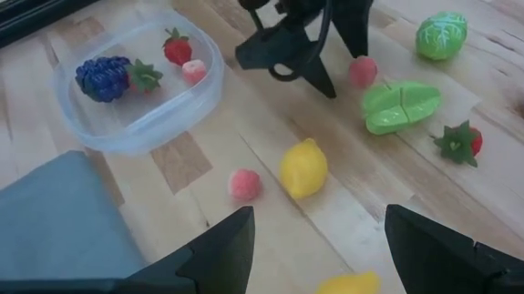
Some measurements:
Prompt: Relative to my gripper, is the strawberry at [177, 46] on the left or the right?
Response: Left

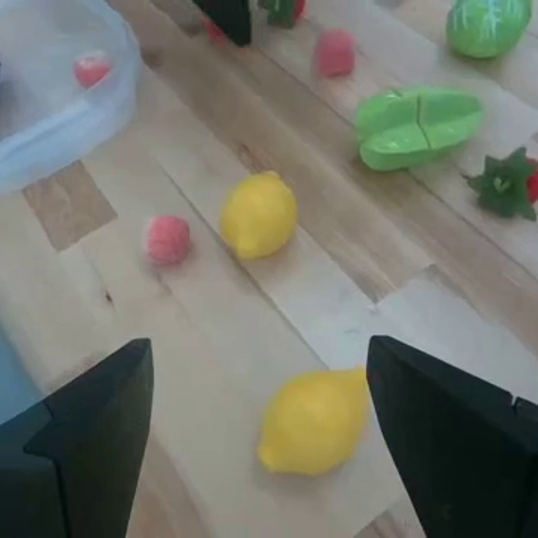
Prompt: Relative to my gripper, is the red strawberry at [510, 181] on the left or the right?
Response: Right

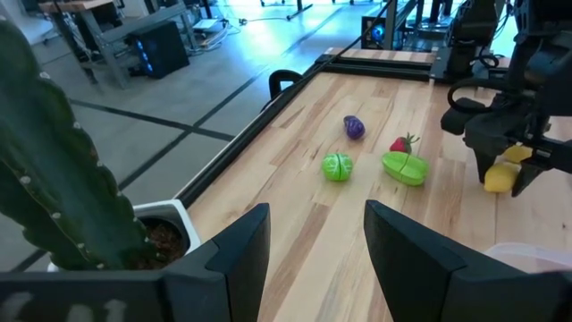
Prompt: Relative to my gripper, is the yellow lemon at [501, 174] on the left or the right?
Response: Right

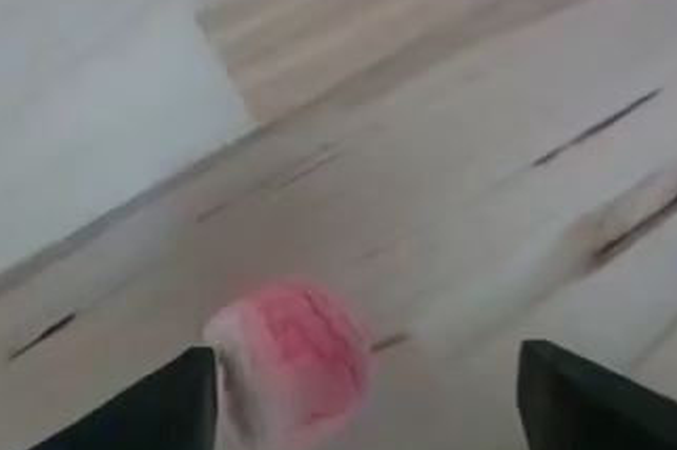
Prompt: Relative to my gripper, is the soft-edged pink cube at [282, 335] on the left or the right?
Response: Left

